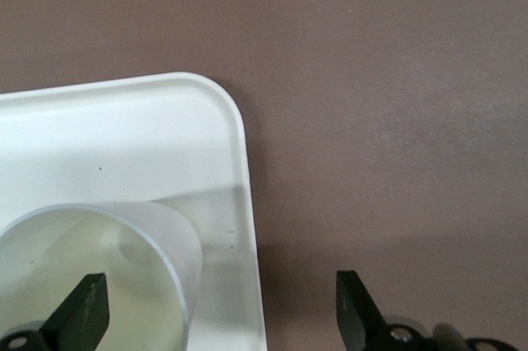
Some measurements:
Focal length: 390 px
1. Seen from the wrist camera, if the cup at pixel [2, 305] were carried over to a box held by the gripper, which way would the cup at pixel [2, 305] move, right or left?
right
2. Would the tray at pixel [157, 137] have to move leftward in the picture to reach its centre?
no
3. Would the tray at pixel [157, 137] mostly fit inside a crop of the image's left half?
yes
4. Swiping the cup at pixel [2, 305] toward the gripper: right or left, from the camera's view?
right
